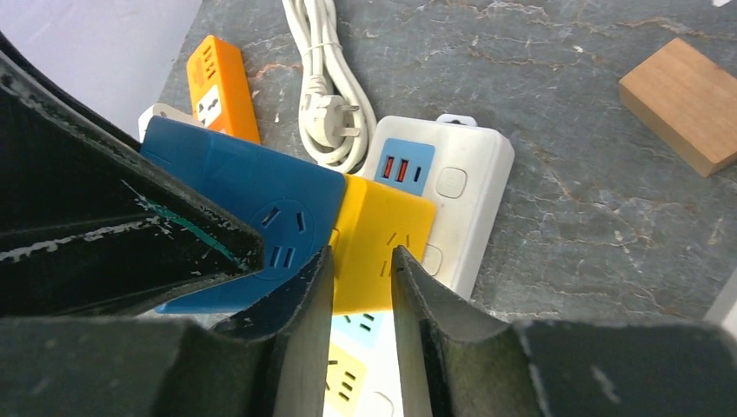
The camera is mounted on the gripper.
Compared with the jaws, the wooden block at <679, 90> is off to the right.
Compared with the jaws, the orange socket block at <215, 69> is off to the left.
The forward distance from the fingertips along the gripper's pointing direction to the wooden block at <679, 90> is 0.049 m.
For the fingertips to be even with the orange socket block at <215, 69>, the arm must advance 0.234 m.
